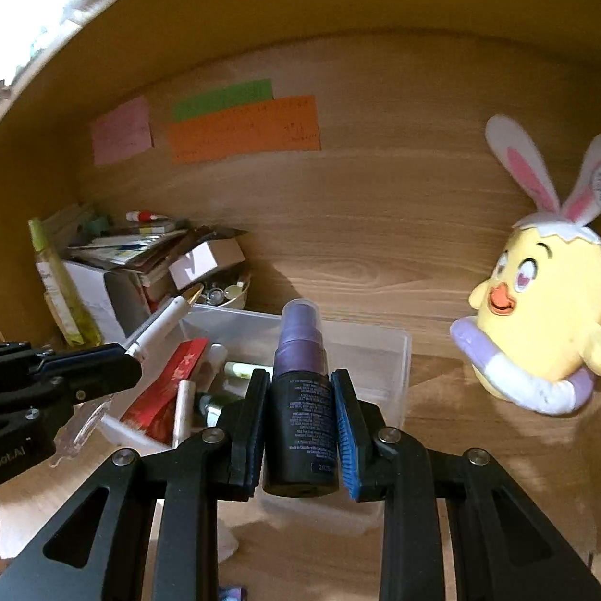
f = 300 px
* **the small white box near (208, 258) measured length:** 9.6 cm.
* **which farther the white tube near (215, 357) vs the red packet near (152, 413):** The white tube.
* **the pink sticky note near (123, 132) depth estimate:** 33.8 cm.
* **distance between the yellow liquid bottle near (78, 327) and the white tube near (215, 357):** 23.2 cm.
